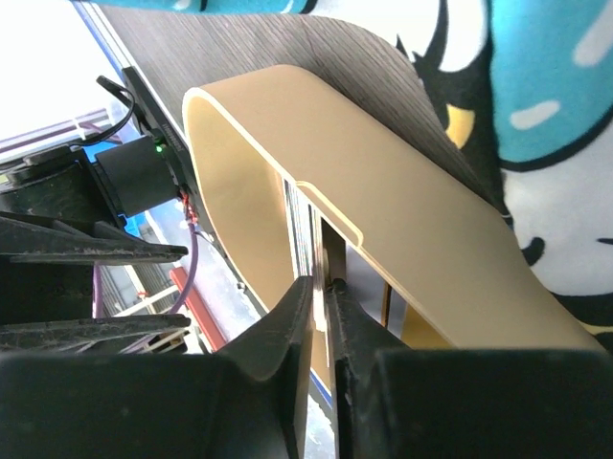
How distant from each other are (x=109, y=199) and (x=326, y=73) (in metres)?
0.271

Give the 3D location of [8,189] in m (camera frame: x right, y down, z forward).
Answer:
(-0.218, -0.029, 0.312)

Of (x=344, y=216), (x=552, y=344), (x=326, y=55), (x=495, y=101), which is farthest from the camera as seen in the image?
(x=326, y=55)

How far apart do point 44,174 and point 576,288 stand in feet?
1.167

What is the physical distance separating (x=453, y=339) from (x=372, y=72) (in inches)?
3.41

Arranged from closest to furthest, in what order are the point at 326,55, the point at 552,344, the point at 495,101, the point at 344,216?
the point at 495,101 → the point at 552,344 → the point at 344,216 → the point at 326,55

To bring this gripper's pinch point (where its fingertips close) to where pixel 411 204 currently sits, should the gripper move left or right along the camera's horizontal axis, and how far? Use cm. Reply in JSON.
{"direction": "right", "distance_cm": 2.1}

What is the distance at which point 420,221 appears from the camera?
0.097m

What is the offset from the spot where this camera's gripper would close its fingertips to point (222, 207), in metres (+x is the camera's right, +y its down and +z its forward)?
(-0.044, -0.030, 0.052)

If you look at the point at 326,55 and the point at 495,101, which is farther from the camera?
the point at 326,55

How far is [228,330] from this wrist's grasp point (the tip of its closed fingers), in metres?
0.524

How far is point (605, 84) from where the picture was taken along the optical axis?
4.7 cm

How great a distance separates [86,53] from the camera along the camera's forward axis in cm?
58.6

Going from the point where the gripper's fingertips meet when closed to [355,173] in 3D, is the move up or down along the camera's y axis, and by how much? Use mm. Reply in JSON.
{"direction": "up", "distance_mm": 35}

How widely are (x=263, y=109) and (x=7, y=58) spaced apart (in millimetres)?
593

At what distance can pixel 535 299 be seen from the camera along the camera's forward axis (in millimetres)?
83

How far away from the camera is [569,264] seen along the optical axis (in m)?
0.069

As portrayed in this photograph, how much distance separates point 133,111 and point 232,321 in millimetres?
295

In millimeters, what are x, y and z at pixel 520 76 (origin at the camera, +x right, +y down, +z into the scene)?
(27, -19, 50)

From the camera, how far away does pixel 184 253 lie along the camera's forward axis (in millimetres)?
189

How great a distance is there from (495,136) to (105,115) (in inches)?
29.02

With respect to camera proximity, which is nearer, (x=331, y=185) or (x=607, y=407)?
(x=607, y=407)

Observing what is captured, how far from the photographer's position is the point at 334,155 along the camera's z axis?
0.112 m

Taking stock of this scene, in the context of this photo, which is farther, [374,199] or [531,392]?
[374,199]

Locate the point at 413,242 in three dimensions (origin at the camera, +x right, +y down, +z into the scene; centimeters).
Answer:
(2.4, 0.3, 9.2)

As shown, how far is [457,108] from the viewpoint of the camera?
0.061 meters

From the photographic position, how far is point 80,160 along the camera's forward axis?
34.2 cm
